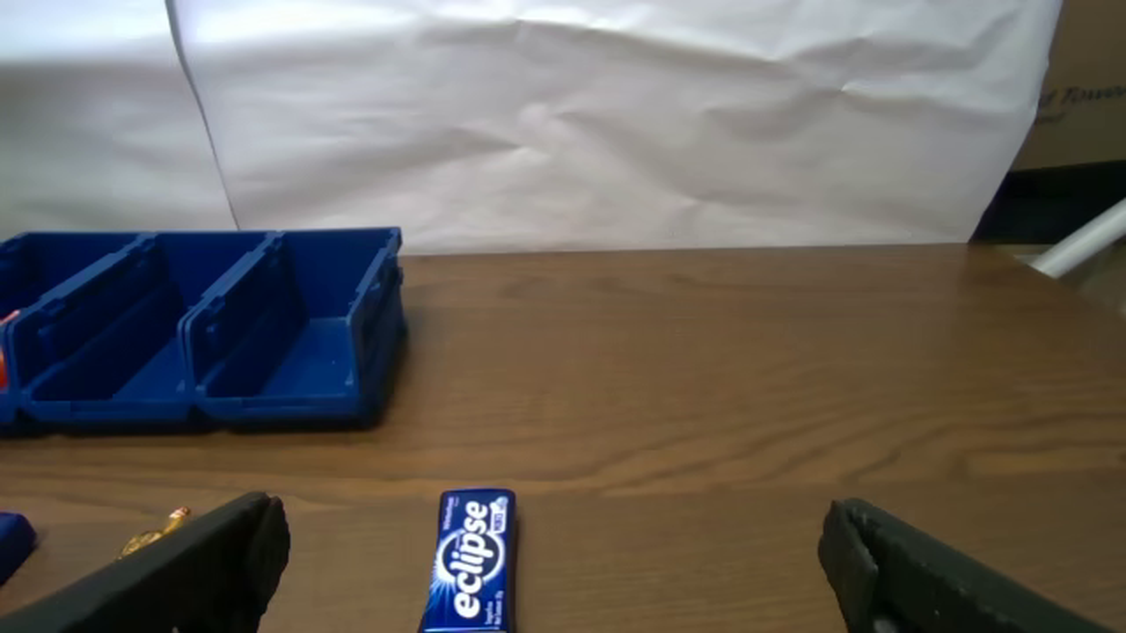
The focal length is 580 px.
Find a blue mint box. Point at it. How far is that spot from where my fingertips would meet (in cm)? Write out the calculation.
Where the fingertips would meet: at (561, 499), depth ≈ 9.9 cm
Blue mint box: at (475, 554), depth ≈ 26.4 cm
Forward = object depth - fingertip depth = 26.4 - 9.9 = 16.5 cm
Right of the fingertips ≈ -3.9 cm
Down from the fingertips ≈ 7.6 cm
Straight-line distance = sqrt(forward^2 + right^2 + down^2) = sqrt(16.5^2 + (-3.9)^2 + 7.6^2) = 18.6 cm
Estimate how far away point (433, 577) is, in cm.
25.3
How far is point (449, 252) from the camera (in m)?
0.607
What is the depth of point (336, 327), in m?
0.477
